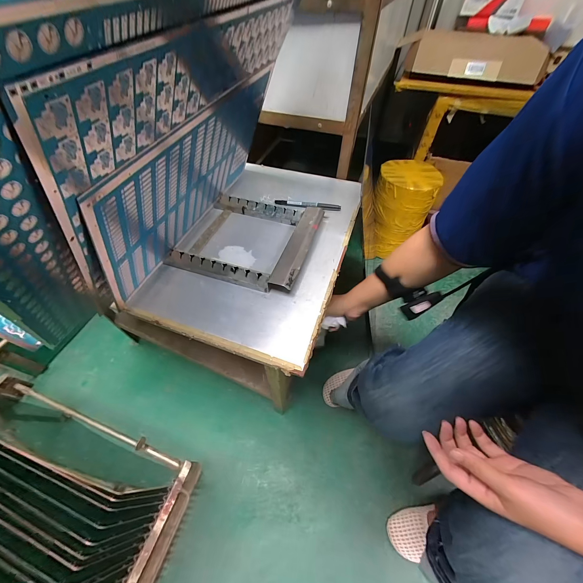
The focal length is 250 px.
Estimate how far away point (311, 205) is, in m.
0.51
